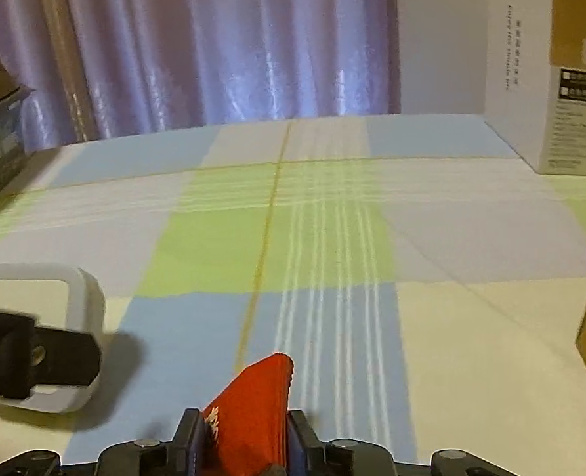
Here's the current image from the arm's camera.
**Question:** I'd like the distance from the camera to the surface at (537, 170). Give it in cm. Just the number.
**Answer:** 37.1

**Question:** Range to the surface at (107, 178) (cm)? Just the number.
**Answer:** 41.3

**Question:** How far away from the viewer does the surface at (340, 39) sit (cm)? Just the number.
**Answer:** 123.9

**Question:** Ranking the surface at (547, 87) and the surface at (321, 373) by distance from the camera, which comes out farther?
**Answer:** surface at (547, 87)

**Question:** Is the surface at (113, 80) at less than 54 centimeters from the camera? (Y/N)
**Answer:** N

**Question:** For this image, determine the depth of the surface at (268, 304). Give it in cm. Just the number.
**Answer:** 25.2

